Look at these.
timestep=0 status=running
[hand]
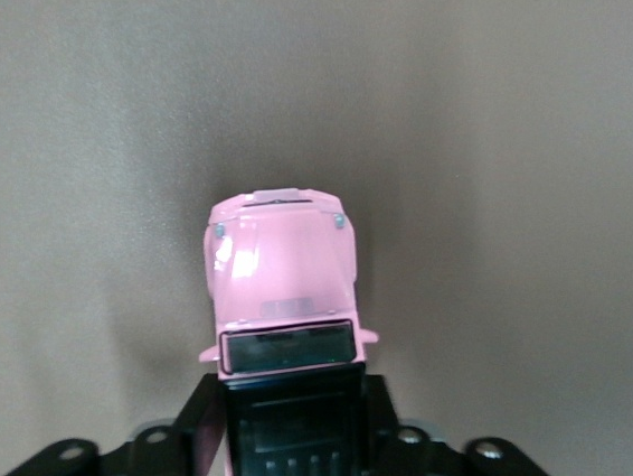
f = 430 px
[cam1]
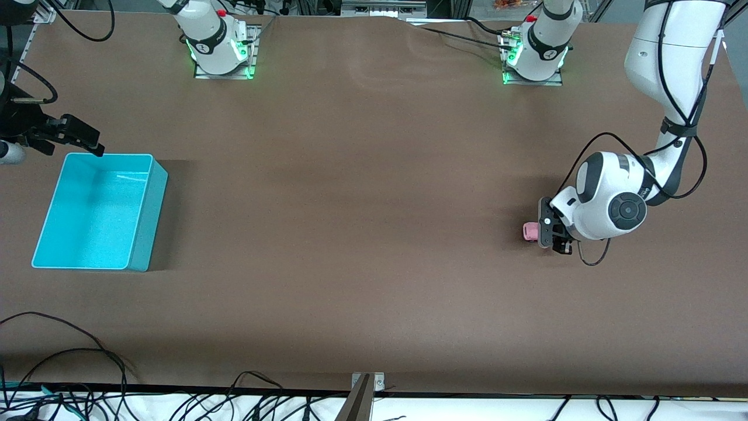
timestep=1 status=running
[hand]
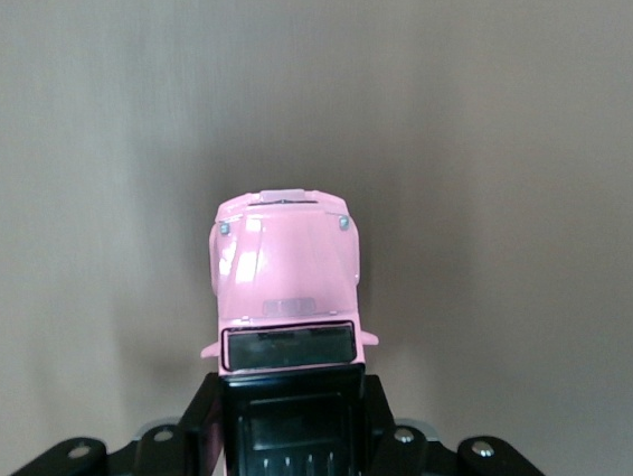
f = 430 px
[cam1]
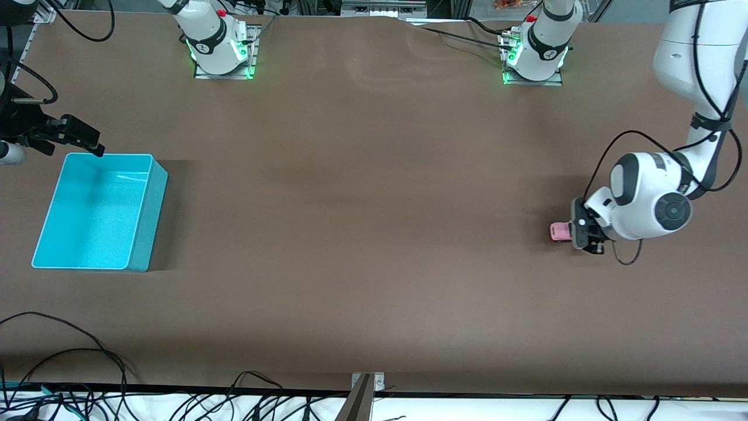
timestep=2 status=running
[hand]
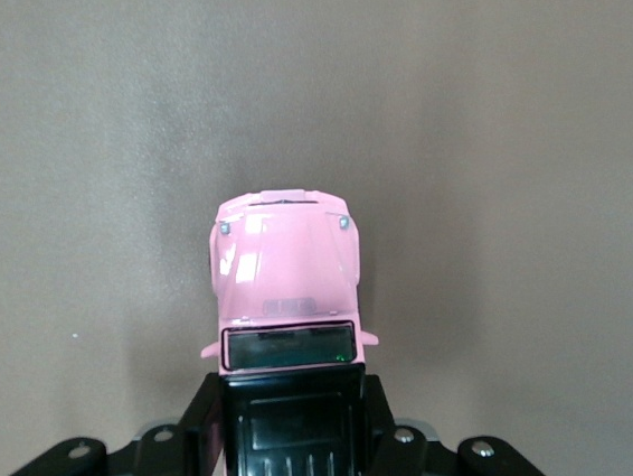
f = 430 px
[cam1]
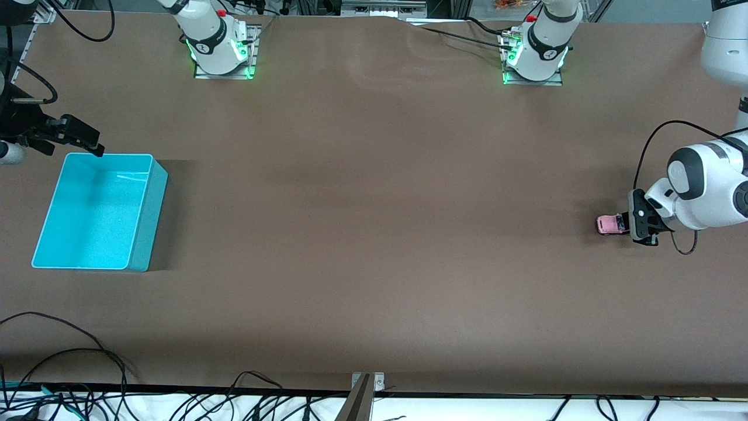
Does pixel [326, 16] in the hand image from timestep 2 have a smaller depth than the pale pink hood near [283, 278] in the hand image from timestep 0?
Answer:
no
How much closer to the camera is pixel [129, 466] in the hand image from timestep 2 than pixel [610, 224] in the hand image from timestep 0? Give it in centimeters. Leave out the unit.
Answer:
7.6
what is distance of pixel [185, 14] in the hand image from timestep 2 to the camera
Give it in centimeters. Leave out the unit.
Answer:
16.2
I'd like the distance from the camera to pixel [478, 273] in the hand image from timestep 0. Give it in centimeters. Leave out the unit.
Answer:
18.1
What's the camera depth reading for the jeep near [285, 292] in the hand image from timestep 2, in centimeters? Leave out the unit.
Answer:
14.5
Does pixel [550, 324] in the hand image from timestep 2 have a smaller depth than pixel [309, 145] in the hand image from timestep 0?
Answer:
no
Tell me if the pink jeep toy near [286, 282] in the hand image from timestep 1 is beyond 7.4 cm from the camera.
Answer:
yes
